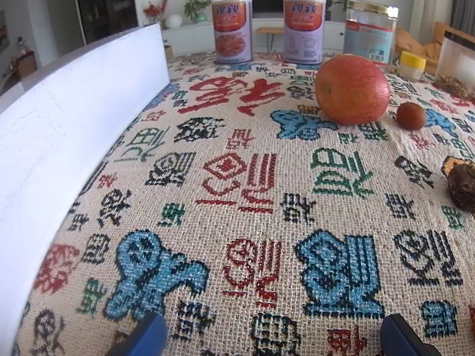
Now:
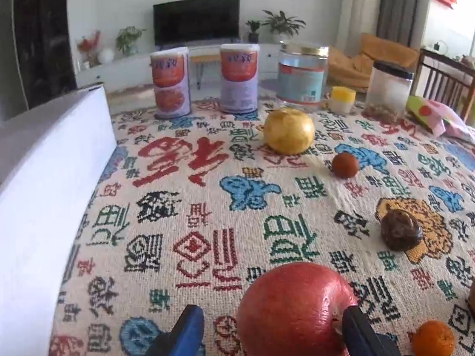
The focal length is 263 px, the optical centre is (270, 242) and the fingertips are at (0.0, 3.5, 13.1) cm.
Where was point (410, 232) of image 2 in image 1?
out of view
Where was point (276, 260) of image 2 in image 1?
[320, 190]
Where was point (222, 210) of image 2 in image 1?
[268, 137]
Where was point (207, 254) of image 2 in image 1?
[240, 174]
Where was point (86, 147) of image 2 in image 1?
[135, 72]
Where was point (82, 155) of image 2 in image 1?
[130, 79]
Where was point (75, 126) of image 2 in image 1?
[123, 50]
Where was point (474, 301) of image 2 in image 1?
out of view
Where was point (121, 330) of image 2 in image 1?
[121, 242]
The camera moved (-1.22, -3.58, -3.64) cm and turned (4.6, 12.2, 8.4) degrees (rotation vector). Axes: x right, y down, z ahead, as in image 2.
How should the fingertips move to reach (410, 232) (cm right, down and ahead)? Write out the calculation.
Same point in image 1: out of view, so can't triangulate
Estimated depth ~ 20.7 cm
Right of the camera ~ 12.2 cm
Down from the camera ~ -0.9 cm
From the fingertips = (right, down, depth) - fingertips = (12.2, -0.9, 20.7) - (0.0, 3.5, 13.1) = (12.2, -4.4, 7.6) cm
Between the fingers? no
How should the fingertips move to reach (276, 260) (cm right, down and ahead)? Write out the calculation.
Same point in image 1: (320, 190)
Lens distortion: small
Without the rotation = (320, 190) rotated by (-4.6, -12.2, -8.4) degrees = (257, 210)
Disparity in y = 210 - 260 = -50 px
Pixels from centre = 210 - 242 = -32 px
Depth = (focal length * move down - pixels from centre * move ahead) / disparity = (263 * (-3.58) - (-32) * (-3.64)) / (-50) = (-941.54 - 116.48) / (-50) = -1058.02 / (-50) = 21.2 cm
Right of the camera = (x - centre x) * depth / focal length = (276 - 270) * 21.2 / 263 = 0.5 cm
Down from the camera = (y - centre y) * depth / focal length = (260 - 242) * 21.2 / 263 = 1.5 cm
From the fingertips = (right, down, depth) - fingertips = (0.5, 1.5, 21.2) - (0.0, 3.5, 13.1) = (0.5, -2.0, 8.1) cm
Between the fingers? no
